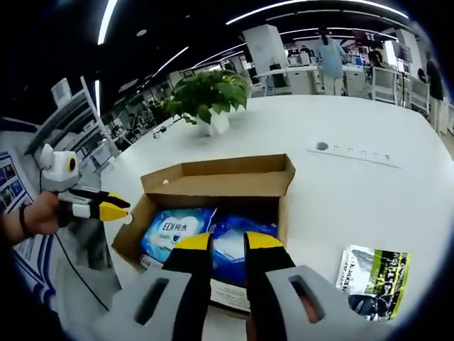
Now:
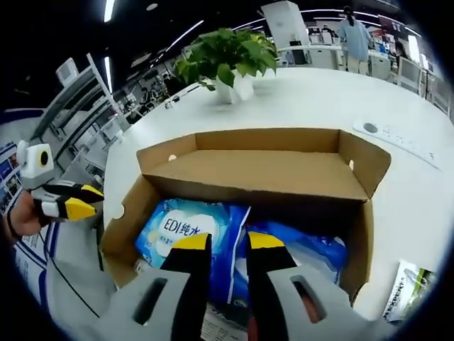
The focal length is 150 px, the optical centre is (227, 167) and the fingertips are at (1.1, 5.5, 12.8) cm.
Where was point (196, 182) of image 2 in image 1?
[184, 195]
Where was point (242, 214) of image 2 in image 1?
[212, 212]
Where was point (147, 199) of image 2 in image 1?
[148, 210]
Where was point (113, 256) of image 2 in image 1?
[123, 254]
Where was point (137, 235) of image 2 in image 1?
[141, 237]
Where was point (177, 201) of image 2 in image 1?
[171, 211]
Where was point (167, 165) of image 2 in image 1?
[162, 186]
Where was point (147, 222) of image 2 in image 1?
[149, 227]
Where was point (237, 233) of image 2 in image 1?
[207, 224]
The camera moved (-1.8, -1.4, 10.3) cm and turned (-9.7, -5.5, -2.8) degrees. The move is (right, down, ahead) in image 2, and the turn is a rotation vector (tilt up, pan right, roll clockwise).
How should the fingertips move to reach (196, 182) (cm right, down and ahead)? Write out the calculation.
Same point in image 1: (184, 195)
Lens distortion: too large to triangulate
Depth: about 15.6 cm
Right of the camera = (x - centre x) * depth / focal length = (196 - 227) * 15.6 / 150 = -3.2 cm
Down from the camera = (y - centre y) * depth / focal length = (182 - 167) * 15.6 / 150 = 1.6 cm
Offset = (right, down, depth) - fingertips = (-3.2, 1.6, 15.6) - (1.1, 5.5, 12.8) = (-4.3, -3.9, 2.8) cm
If I closed now, would that point be between the fingertips? no
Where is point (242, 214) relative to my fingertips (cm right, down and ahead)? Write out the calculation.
Same point in image 1: (212, 212)
Lens distortion: small
With the camera's turn undone = (212, 212) rotated by (9.7, 5.5, 2.8) degrees = (225, 185)
Disparity in y = 185 - 214 = -29 px
Pixels from centre = 185 - 167 = 18 px
Depth = (focal length * move down - pixels from centre * move ahead) / disparity = (150 * (-1.4) - 18 * 10.3) / (-29) = (-210 - 185.4) / (-29) = -395.4 / (-29) = 13.6 cm
Right of the camera = (x - centre x) * depth / focal length = (242 - 227) * 13.6 / 150 = 1.4 cm
Down from the camera = (y - centre y) * depth / focal length = (214 - 167) * 13.6 / 150 = 4.3 cm
Offset = (right, down, depth) - fingertips = (1.4, 4.3, 13.6) - (1.1, 5.5, 12.8) = (0.3, -1.2, 0.8) cm
If I closed now, would that point be between the fingertips? maybe
